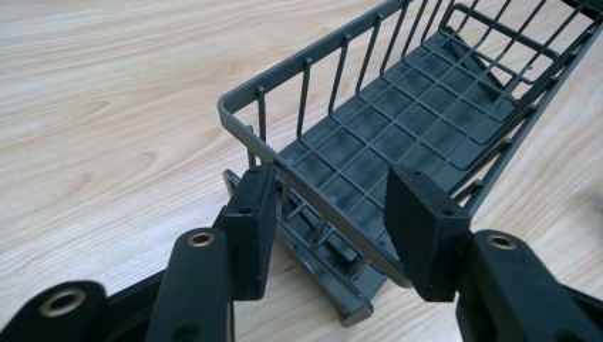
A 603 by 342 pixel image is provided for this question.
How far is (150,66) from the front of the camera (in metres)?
0.261

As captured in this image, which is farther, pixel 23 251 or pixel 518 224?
pixel 518 224

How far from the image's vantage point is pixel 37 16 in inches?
11.07

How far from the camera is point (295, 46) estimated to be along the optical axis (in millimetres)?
293

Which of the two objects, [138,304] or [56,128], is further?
[56,128]

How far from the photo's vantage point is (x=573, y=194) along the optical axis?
23.3 centimetres

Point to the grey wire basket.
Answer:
(418, 113)

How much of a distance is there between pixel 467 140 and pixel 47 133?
297mm

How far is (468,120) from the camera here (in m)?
0.233

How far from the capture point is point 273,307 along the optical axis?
17.3 centimetres

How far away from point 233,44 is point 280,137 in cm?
11.5

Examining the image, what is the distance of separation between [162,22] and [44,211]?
0.653 ft

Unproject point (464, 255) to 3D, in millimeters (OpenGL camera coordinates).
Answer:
(37, -19, -70)

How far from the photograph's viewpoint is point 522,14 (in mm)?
363

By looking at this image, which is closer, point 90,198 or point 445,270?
point 445,270

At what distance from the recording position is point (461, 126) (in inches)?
8.98

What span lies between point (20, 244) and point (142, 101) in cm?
12.2

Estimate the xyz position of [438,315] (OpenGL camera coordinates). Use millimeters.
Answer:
(80, -84, -179)
